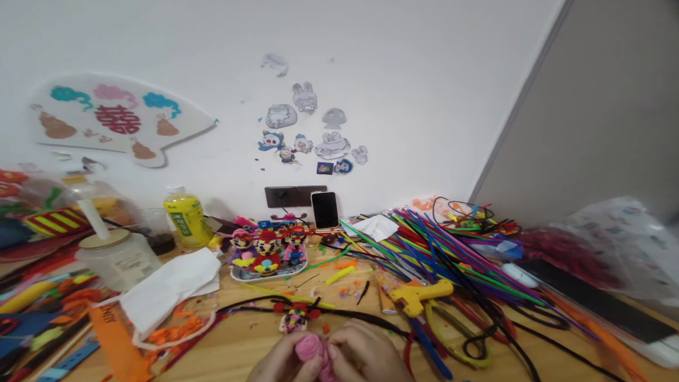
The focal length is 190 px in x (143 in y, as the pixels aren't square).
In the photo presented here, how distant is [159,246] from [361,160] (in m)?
0.568

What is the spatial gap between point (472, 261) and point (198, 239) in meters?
0.634

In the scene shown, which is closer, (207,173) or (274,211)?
(207,173)

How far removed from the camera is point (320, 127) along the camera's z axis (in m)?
0.460

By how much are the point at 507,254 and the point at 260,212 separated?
0.635m

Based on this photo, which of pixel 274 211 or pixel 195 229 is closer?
pixel 195 229

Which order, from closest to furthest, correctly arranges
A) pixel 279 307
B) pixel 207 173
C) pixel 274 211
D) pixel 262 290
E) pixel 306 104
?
pixel 279 307
pixel 262 290
pixel 306 104
pixel 207 173
pixel 274 211

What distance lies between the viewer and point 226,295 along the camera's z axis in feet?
1.084

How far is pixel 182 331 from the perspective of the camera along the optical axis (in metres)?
0.263

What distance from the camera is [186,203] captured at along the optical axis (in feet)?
1.340

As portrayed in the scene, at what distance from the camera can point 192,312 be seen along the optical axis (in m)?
0.296

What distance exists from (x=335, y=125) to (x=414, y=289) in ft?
1.584

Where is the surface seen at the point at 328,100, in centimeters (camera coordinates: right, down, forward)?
(-2.7, -27.6, 43.5)

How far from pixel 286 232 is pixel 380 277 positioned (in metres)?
0.208

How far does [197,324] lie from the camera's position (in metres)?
0.270

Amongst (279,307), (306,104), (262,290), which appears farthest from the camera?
(306,104)

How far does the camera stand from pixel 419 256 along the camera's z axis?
407 mm

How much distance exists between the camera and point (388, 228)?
18.59 inches

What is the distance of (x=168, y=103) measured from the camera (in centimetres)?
37.7

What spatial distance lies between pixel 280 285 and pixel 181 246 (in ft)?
1.010

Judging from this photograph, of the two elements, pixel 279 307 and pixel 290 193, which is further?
pixel 290 193

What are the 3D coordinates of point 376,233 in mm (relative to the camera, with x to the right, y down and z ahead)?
(97, 150, 489)

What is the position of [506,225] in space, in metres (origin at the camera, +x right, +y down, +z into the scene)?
(0.449, 0.123, 0.503)
